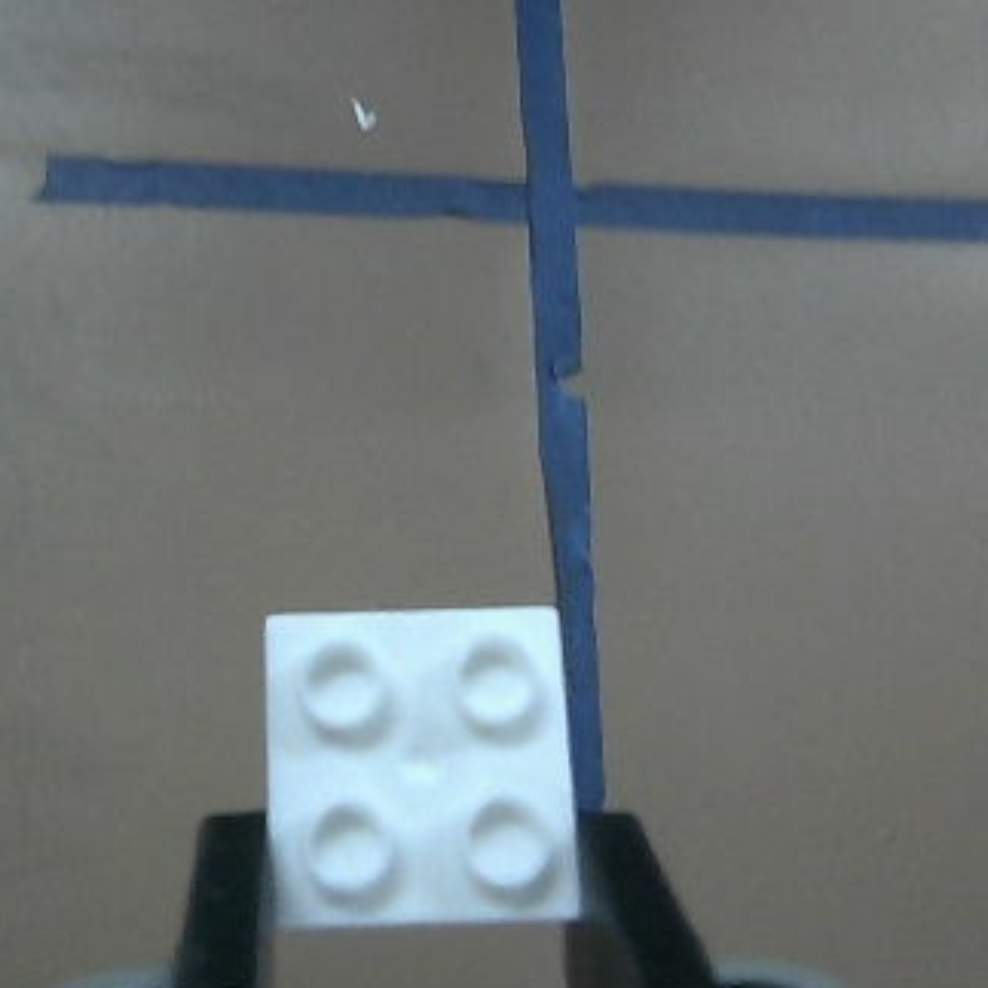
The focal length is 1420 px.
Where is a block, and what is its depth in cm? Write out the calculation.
Position in the image: (420, 790)
Edges: (415, 614), (425, 922)
Size in pixels = √((425 - 415)² + (922 - 614)²) = 308 px
Physical size ≈ 3.1 cm
Distance from the camera = focal length · physical size / size in pixels = 1420 · 3.1 / 308 = 14.3 cm
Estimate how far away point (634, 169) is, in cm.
30.2
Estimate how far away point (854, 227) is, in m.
0.30
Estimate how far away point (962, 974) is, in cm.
26.3
